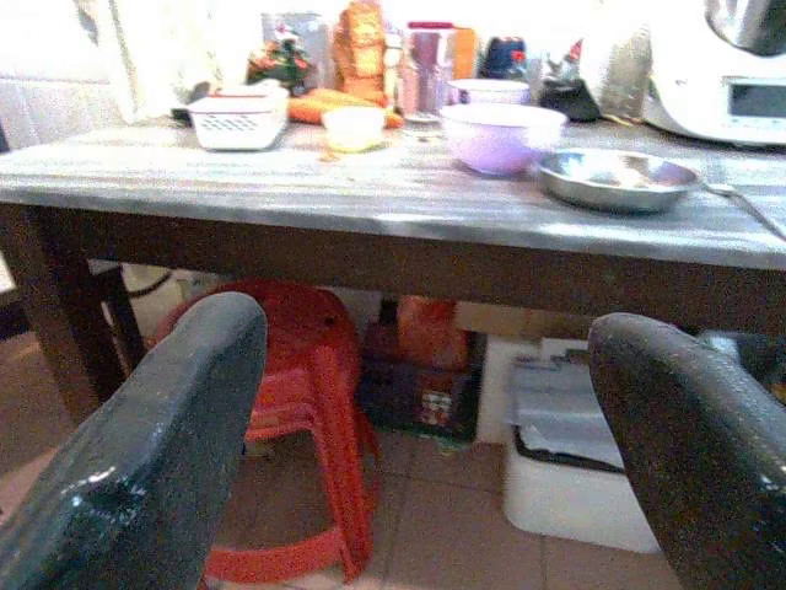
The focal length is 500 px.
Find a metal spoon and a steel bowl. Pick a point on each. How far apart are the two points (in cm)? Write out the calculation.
Metal spoon: pixel (727, 191), depth ≈ 53.1 cm
Steel bowl: pixel (623, 171), depth ≈ 54.0 cm
Offset in the image plane ≈ 11.1 cm
Depth offset = 54.0 − 53.1 = 0.9 cm
Total distance = √(offset in the image plane² + depth offset²) = √(11.1² + 0.9²) = 11.1 cm
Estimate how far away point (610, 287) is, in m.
0.450
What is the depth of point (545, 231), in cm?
42.9
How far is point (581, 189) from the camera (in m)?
0.453
